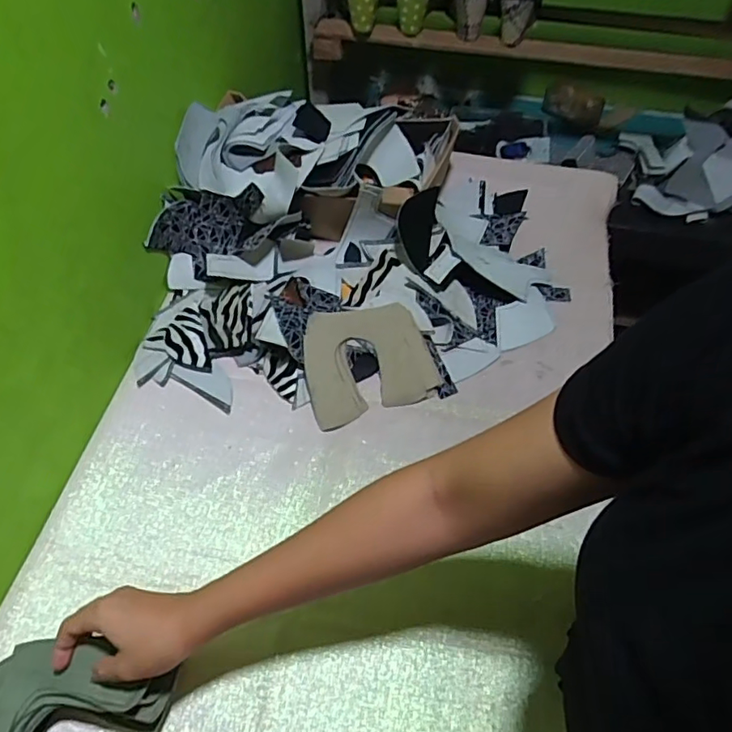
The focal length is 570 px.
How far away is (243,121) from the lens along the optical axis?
2.508ft

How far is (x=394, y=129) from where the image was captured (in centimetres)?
78.3

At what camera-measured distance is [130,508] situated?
0.614 meters

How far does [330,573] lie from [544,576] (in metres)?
0.270

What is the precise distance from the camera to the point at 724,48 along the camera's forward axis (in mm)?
1082

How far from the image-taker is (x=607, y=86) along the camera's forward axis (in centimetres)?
130.3

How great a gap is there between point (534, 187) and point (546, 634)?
68.3 cm

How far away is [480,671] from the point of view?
20.94 inches

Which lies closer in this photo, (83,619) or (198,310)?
(83,619)

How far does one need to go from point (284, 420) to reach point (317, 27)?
0.752 metres

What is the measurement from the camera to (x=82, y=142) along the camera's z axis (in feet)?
1.876

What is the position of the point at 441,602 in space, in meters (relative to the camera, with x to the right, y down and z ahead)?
(0.078, 0.244, 0.588)

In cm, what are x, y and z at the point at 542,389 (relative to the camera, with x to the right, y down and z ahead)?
(22.2, 3.0, 72.2)

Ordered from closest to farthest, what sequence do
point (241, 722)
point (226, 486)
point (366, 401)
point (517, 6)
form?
1. point (241, 722)
2. point (226, 486)
3. point (366, 401)
4. point (517, 6)

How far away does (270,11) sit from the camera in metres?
1.169

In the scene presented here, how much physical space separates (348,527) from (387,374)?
0.313 metres

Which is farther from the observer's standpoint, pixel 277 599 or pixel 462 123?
pixel 462 123

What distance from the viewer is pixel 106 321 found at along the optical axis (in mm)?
650

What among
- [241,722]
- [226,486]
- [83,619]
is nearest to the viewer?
[83,619]

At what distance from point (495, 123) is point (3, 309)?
1.049m

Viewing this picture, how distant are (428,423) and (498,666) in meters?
0.266

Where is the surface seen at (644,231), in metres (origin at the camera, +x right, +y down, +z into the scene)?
(0.534, -0.257, 1.098)

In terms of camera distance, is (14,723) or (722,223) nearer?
(14,723)
